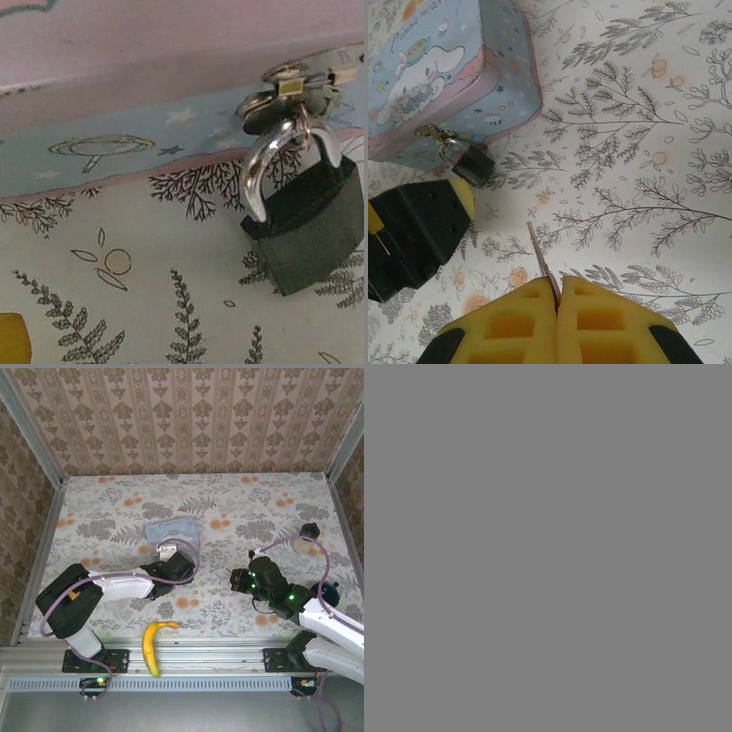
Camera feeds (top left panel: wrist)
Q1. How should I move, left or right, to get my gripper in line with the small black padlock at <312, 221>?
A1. Right

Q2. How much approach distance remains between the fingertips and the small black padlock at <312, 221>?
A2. ~1.6 cm

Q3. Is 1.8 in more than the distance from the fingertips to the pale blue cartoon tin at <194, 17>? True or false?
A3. False

